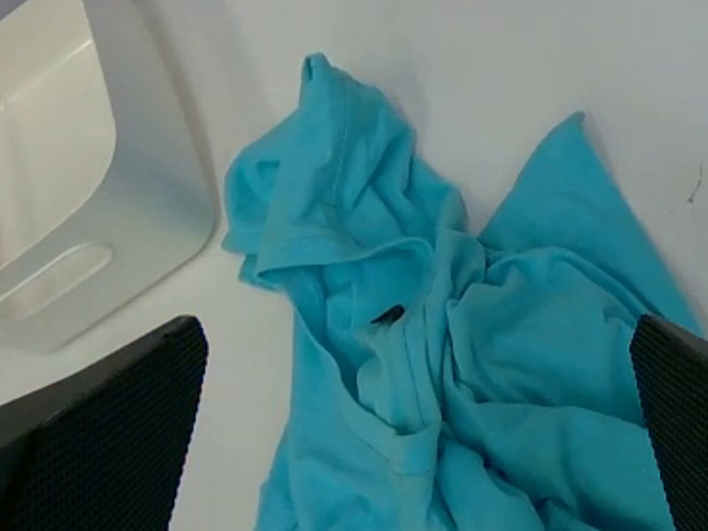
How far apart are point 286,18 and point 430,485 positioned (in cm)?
38.9

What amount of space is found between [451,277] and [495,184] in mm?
94

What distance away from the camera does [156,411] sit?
0.424 ft

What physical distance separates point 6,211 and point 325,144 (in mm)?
333

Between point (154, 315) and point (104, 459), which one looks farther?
point (154, 315)

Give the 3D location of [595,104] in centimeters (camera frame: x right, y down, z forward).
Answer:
(14.5, -9.7, 43.7)

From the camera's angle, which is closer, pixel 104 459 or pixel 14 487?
pixel 14 487

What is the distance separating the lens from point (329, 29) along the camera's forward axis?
0.55m

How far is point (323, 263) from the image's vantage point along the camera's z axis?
1.474 ft

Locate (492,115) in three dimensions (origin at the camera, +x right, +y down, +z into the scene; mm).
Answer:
(88, -95, 467)

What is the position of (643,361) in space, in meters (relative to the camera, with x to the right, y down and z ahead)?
(0.056, 0.018, 0.141)

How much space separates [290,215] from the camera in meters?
0.44

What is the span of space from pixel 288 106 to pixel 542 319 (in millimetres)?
268

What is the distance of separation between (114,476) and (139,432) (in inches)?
0.41

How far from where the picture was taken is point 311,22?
56.4 cm

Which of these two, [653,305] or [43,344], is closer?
[653,305]

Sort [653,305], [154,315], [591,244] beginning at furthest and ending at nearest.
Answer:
1. [154,315]
2. [591,244]
3. [653,305]

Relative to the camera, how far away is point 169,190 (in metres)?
0.48

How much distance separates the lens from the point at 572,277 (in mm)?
377

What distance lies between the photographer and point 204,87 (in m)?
0.59

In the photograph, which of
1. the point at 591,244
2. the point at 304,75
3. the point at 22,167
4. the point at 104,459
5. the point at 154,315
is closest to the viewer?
the point at 104,459

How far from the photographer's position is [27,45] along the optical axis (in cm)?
65.8

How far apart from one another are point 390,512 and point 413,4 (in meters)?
0.34
